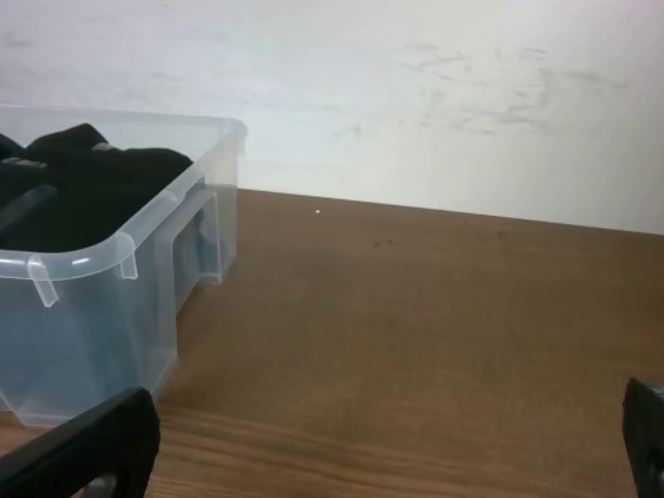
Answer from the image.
range offset point (x=425, y=318) behind point (x=118, y=443): 33 cm
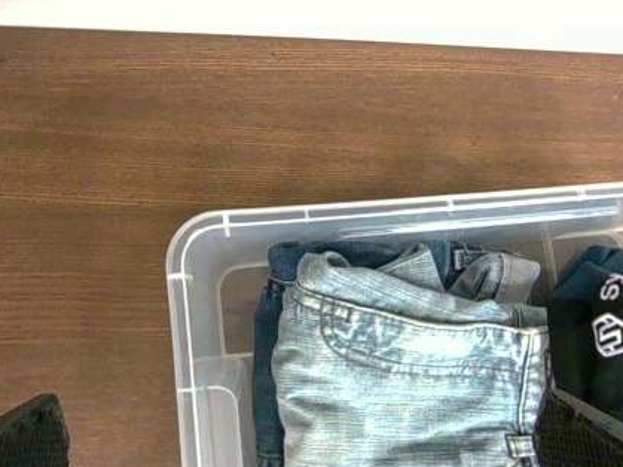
range offset point (x=171, y=372) behind point (x=197, y=406): 12 cm
